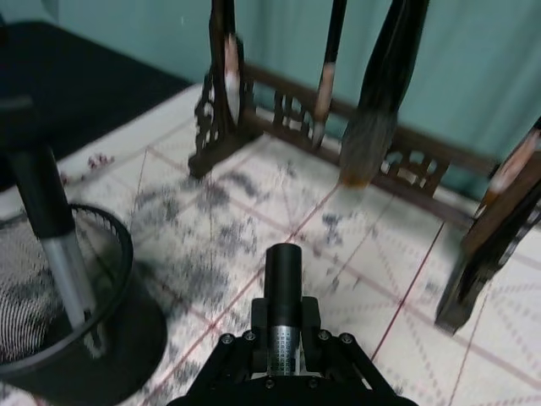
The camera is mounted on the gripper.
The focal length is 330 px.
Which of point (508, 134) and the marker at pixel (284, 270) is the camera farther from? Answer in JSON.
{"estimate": "point (508, 134)"}
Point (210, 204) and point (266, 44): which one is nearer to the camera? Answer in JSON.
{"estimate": "point (210, 204)"}
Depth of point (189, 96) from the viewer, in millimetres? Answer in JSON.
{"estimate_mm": 430}
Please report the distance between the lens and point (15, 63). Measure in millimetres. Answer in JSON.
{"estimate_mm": 497}
